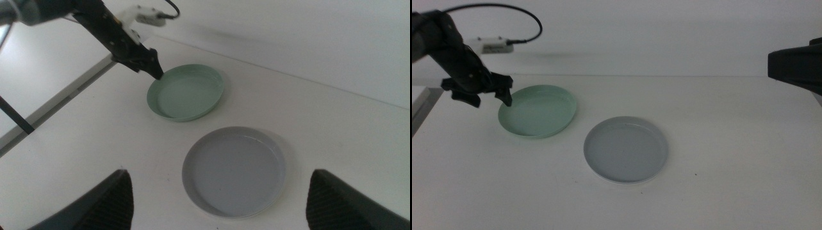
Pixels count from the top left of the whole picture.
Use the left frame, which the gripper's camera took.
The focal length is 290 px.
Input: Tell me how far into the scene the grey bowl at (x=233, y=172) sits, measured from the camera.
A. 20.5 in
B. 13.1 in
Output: A. 20.5 in
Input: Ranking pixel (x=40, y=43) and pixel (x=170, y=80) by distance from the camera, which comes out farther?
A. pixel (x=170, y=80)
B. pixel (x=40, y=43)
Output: B. pixel (x=40, y=43)
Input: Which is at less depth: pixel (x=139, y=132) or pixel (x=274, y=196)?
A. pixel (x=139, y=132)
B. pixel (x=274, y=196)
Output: B. pixel (x=274, y=196)
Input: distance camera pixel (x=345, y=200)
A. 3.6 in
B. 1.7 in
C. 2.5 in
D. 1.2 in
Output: A. 3.6 in
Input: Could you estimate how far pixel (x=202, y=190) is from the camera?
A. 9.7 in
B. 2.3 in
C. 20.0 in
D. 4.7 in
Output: C. 20.0 in
